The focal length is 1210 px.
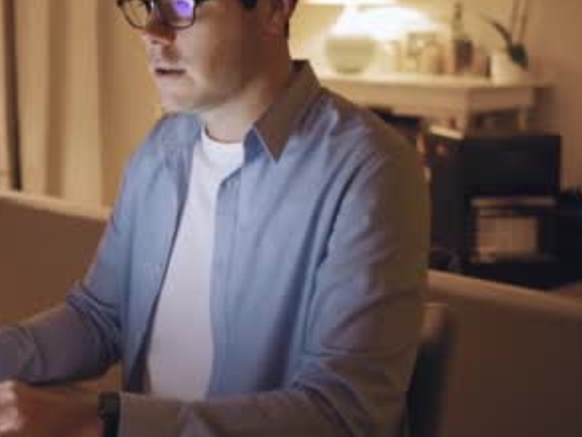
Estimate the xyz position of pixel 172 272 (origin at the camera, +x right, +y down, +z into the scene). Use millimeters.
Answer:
(-147, 67, 1496)

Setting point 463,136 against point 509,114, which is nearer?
point 463,136

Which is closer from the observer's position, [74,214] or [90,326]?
[90,326]

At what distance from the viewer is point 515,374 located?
1.89 meters

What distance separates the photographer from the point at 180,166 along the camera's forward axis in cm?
154

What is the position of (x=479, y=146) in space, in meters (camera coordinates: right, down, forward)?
(0.65, -0.25, 4.28)

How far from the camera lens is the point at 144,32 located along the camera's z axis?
4.48ft

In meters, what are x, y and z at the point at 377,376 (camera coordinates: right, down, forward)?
(0.09, 0.16, 1.22)

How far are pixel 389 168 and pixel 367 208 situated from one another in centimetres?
6

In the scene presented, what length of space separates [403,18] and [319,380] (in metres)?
4.41

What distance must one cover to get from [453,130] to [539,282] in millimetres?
631

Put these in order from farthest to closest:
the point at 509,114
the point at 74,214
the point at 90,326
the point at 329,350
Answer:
the point at 509,114 → the point at 74,214 → the point at 90,326 → the point at 329,350

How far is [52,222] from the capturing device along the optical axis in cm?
251

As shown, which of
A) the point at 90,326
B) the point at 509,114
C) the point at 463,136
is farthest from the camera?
the point at 509,114

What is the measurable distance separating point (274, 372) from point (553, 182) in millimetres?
3122

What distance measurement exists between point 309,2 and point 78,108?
142 centimetres

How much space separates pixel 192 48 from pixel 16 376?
435 mm

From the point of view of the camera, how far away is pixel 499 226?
4.39m

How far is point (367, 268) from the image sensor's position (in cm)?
125

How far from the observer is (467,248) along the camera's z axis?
4.40 meters

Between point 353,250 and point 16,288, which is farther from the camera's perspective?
point 16,288

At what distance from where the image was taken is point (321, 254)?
134 cm

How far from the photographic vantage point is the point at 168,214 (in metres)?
1.51
